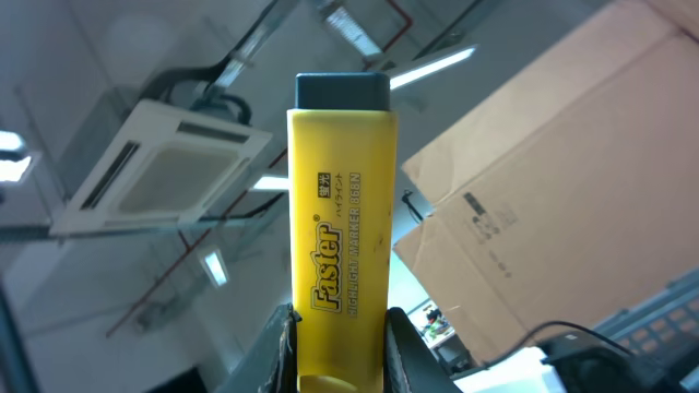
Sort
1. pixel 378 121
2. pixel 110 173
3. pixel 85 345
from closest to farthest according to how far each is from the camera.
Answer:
pixel 378 121
pixel 110 173
pixel 85 345

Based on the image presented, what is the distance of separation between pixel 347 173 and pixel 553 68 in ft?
3.780

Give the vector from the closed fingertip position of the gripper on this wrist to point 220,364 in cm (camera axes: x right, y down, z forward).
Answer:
(-145.9, 192.3, 397.3)

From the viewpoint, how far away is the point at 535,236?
943 millimetres

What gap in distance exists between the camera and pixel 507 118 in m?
1.022

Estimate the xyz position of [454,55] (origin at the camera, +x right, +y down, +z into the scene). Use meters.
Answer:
(1.121, -1.443, 3.644)

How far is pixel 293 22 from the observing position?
3.206 meters

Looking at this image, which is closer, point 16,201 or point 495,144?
point 495,144

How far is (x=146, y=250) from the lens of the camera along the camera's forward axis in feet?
13.735

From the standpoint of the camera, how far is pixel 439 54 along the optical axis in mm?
3695

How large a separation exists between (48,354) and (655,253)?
4898 mm

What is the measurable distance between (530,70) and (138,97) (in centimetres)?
298.2

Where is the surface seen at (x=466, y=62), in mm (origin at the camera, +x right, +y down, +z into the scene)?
(1233, -1351, 3609)

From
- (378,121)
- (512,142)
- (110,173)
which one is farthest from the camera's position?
(110,173)

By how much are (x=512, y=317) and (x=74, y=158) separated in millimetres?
3431

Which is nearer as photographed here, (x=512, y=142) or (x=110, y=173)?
(x=512, y=142)

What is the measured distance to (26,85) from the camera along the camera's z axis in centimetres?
255.0

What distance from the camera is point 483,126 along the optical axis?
3.419ft

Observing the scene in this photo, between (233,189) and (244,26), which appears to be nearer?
(244,26)

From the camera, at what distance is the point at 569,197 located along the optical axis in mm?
932

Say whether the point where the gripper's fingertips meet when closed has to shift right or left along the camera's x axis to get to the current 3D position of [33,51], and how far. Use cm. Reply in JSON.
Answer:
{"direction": "left", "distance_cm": 220.5}

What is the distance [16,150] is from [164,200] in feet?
3.762

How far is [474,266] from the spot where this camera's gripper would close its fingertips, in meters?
0.955

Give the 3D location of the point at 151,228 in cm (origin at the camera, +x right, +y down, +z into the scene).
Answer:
(-212.8, 37.1, 384.3)

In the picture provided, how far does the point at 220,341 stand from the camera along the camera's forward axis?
162.21 inches

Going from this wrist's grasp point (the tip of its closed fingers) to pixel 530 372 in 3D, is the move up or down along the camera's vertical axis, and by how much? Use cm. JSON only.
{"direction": "down", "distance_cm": 15.5}

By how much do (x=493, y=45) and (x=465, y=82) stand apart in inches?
17.57
